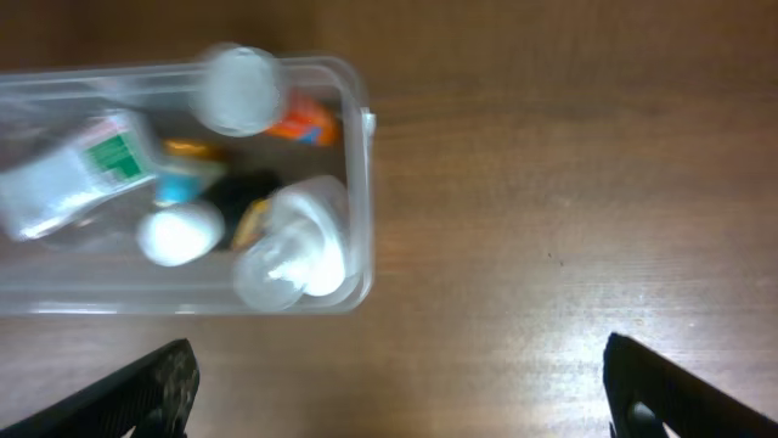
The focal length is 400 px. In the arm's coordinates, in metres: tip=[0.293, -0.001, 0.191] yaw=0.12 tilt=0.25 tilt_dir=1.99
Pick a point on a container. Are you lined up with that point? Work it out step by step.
Container: pixel (82, 271)
Where the gripper would land: (408, 213)
Error right in the image ~ -0.277 m
Error up in the image ~ -0.055 m
Image right, in the arm's axes = (cos(yaw), sin(yaw)) = (cos(0.12), sin(0.12)) = (0.993, 0.120)
Image up, in the arm's axes = (-sin(yaw), cos(yaw)) = (-0.120, 0.993)
Move = error right * image right + error up * image up = -0.277 * (0.993, 0.120) + (-0.055) * (-0.120, 0.993) = (-0.268, -0.088) m
Goal = tip + move = (0.293, -0.001) + (-0.268, -0.088) = (0.025, -0.089) m
Length of the move = sqrt((-0.268)**2 + (-0.088)**2) = 0.282 m
Lined up (within 0.02 m)? 0.282 >= 0.02, so no
